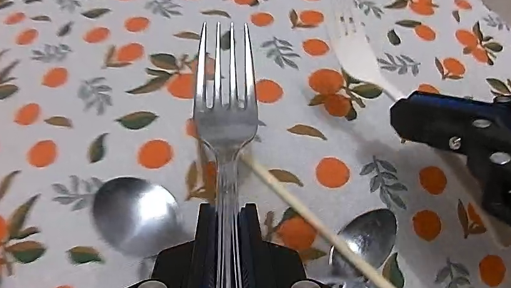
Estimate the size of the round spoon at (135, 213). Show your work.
True size ≈ 4.5 cm
Opposite edges: (125, 177), (148, 257)
Apparent size = √((148 − 125)² + (257 − 177)²) = 83 px
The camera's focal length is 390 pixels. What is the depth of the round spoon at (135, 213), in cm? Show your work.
Depth = focal length × true size / apparent size = 390 × 4.5 / 83 = 21.1 cm
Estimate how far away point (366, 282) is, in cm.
18.2
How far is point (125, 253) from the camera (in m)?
0.194
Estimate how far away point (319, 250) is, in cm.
19.5
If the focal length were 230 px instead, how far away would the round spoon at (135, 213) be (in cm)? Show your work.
Depth = focal length × true size / apparent size = 230 × 4.5 / 83 = 12.5 cm
